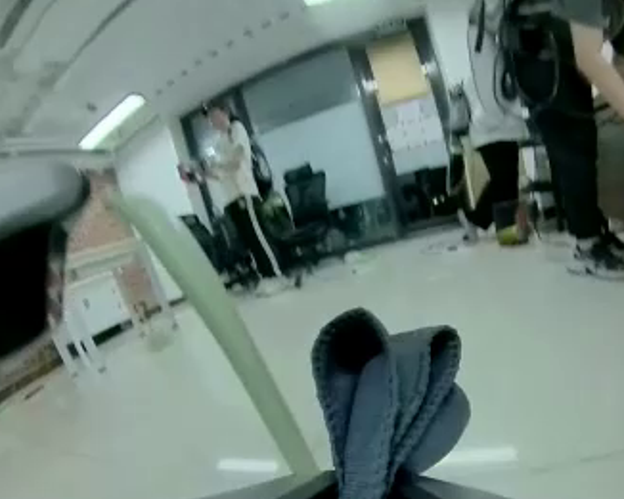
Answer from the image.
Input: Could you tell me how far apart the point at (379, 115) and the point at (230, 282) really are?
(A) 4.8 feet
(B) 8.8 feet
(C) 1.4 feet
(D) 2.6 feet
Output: (B) 8.8 feet
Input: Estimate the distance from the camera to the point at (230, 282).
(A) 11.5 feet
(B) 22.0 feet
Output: (A) 11.5 feet
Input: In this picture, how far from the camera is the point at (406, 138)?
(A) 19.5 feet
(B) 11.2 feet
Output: (B) 11.2 feet
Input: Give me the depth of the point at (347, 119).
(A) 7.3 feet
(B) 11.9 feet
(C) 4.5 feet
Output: (B) 11.9 feet
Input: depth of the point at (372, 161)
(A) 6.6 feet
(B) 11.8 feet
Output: (B) 11.8 feet
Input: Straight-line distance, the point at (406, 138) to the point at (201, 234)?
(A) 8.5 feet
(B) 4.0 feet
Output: (A) 8.5 feet
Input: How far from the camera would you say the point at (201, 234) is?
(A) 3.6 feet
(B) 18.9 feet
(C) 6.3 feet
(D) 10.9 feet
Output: (D) 10.9 feet
